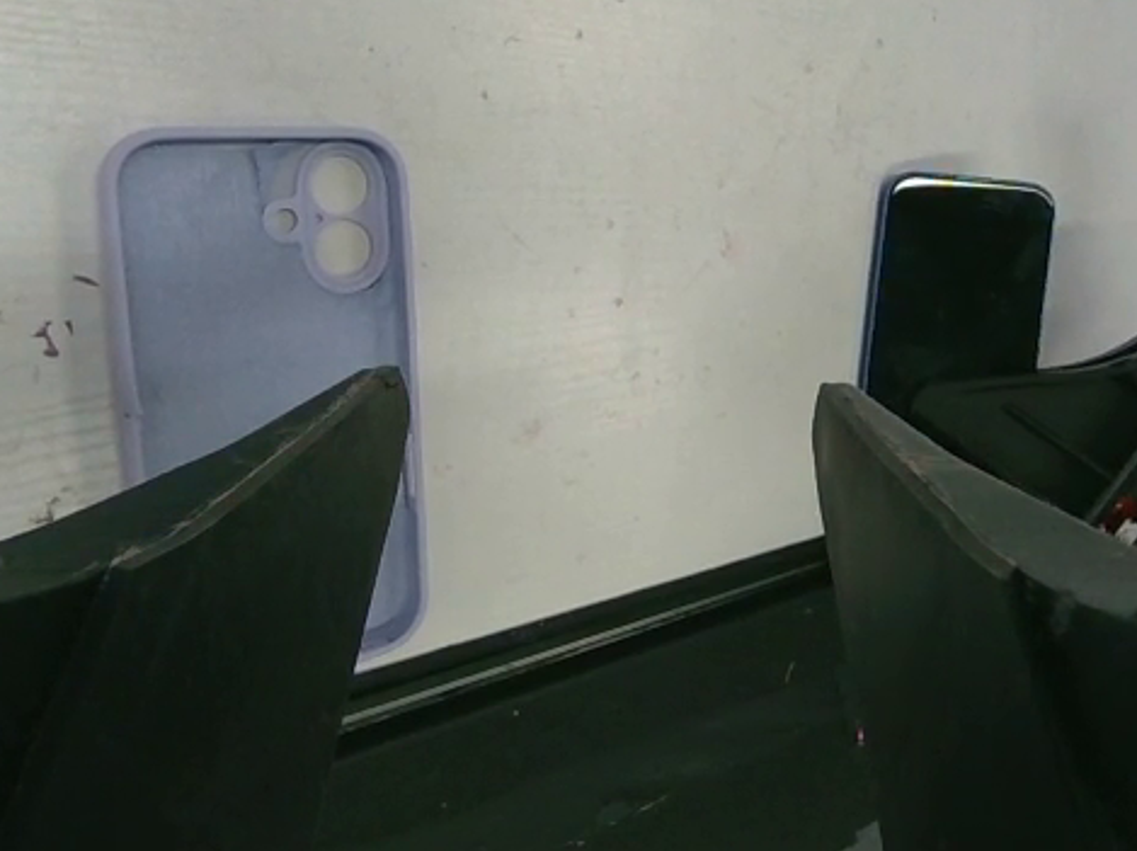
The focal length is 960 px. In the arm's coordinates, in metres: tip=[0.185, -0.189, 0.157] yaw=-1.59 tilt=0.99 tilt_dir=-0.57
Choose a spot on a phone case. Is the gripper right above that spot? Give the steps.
Phone case: pixel (246, 309)
Where the gripper would land: (301, 313)
Offset right in the picture ~ -0.014 m
Offset up in the picture ~ 0.002 m
Picture right, in the arm's axes = (cos(yaw), sin(yaw)) = (cos(-1.59), sin(-1.59)) = (-0.019, -1.000)
Picture up, in the arm's axes = (-sin(yaw), cos(yaw)) = (1.000, -0.019)
Move = offset right * picture right + offset up * picture up = -0.014 * (-0.019, -1.000) + 0.002 * (1.000, -0.019) = (0.002, 0.014) m
Goal = tip + move = (0.185, -0.189) + (0.002, 0.014) = (0.187, -0.175) m
Length of the move = sqrt(0.002**2 + 0.014**2) = 0.014 m
Lined up (within 0.02 m)? 0.014 < 0.02, so yes
